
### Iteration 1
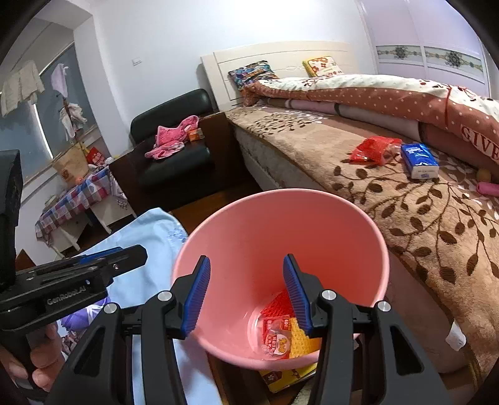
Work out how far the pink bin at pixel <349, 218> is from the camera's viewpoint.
20.5 centimeters

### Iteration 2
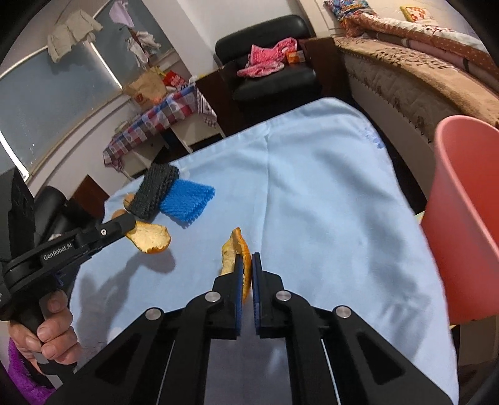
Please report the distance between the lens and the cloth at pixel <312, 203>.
16.6 centimeters
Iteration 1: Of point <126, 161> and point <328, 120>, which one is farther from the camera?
Point <126, 161>
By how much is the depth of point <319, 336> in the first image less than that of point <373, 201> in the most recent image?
6.9 centimeters
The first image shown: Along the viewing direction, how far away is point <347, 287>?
21.3 centimeters
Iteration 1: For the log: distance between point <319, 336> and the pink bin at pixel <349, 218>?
17.3 centimeters
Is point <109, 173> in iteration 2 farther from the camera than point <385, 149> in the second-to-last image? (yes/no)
Yes
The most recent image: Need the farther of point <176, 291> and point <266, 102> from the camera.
Point <266, 102>
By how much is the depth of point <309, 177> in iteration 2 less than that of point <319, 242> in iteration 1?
7.3 centimeters
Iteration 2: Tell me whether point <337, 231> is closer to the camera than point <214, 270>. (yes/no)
Yes
